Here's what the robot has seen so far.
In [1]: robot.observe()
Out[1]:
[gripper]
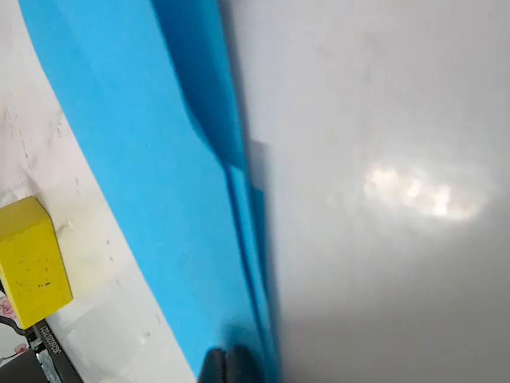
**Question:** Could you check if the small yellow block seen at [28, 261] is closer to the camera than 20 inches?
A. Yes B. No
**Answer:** A

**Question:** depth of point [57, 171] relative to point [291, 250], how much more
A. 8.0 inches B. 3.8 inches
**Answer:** B

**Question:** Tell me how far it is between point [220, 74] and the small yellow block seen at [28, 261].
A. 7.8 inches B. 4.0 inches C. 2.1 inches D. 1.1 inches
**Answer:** A

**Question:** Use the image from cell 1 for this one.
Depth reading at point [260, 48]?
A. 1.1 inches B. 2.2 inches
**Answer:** B

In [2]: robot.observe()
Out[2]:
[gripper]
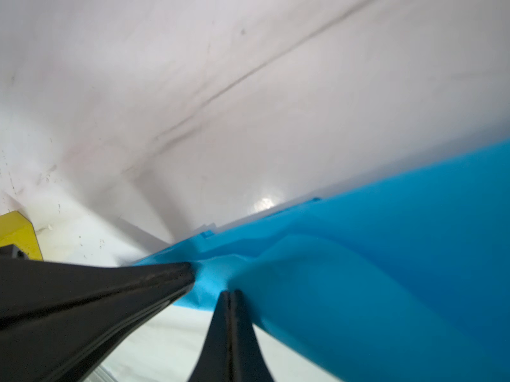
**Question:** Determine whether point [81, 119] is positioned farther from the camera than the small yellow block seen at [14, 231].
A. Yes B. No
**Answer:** B

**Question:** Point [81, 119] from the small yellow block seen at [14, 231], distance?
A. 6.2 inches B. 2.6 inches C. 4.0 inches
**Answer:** A

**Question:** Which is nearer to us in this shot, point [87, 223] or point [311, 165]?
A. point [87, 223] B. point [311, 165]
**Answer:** B

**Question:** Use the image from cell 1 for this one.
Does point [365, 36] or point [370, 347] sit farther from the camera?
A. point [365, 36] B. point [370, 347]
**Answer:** B

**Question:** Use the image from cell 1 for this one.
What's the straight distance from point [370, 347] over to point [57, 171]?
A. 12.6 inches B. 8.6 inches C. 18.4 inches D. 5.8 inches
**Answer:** D

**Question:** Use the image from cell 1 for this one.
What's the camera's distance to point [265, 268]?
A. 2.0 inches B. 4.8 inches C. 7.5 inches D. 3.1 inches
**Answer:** D

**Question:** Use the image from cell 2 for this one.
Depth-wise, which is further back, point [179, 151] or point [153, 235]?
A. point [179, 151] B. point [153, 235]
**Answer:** B

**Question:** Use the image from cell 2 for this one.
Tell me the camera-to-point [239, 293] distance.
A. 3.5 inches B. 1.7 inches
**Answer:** A

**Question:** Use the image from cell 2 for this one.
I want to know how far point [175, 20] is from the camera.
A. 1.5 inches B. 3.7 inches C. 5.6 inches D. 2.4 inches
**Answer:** D

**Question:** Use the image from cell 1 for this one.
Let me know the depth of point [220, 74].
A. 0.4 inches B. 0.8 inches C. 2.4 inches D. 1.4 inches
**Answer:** C

